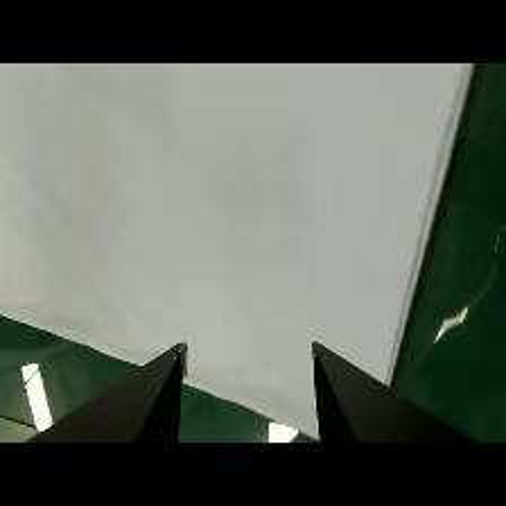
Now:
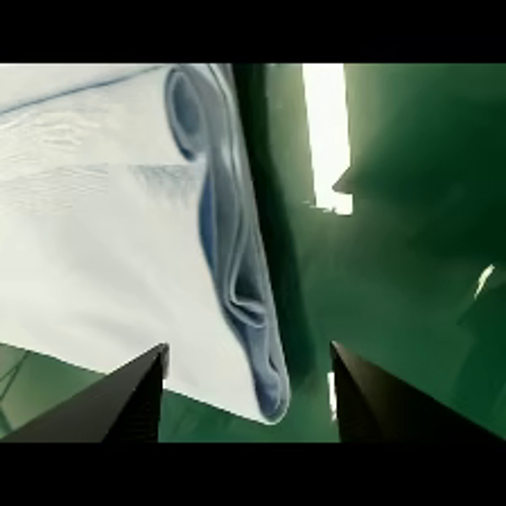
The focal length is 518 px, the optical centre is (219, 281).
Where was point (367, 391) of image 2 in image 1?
on the gripper
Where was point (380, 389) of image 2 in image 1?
on the gripper
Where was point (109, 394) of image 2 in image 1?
on the gripper
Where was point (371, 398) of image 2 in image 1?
on the gripper
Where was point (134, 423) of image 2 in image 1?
on the gripper
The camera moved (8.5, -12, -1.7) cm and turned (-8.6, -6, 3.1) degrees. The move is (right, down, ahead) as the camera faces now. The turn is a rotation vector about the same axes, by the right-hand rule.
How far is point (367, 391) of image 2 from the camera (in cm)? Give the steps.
In image 1: it moves with the camera, so can't triangulate
Estimated depth ~ 13.8 cm
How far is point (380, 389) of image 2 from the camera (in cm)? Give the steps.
In image 1: it moves with the camera, so can't triangulate
Estimated depth ~ 13.3 cm
